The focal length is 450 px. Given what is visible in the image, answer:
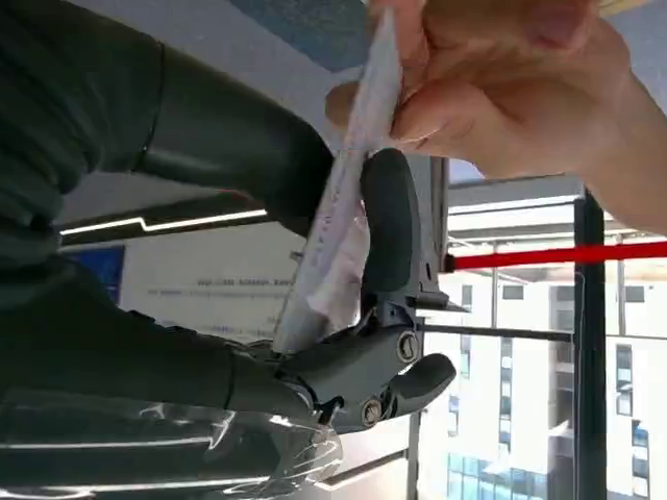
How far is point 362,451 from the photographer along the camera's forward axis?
127.94 inches

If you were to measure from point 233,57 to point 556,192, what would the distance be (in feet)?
7.90

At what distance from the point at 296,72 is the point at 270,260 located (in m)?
1.94

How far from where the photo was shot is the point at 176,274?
447.8cm

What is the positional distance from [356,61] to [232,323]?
256.7 cm

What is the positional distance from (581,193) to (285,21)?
7.991 ft

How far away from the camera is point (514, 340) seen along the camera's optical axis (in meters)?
3.49

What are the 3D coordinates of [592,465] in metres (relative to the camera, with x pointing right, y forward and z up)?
(1.693, 2.776, -1.410)

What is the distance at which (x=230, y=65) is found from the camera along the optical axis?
1984mm

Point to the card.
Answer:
[343,208]

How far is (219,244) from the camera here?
13.602ft

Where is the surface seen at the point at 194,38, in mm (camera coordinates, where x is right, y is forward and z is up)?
(-535, 1803, 825)

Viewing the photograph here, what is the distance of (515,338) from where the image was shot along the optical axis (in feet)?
11.39

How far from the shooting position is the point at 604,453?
274.3 cm

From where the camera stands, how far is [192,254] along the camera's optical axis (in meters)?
4.39
